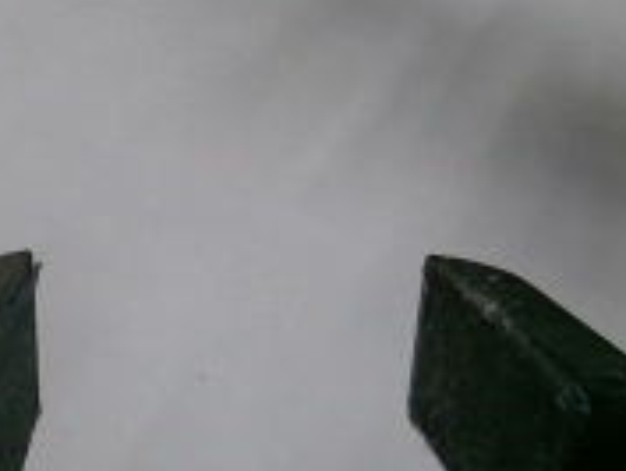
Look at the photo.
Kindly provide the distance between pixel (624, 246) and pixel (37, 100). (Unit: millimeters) roughly 233 mm
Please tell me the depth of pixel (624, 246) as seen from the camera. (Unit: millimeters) roughly 333 mm
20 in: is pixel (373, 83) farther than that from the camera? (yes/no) no
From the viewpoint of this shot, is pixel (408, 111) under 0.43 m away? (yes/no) yes
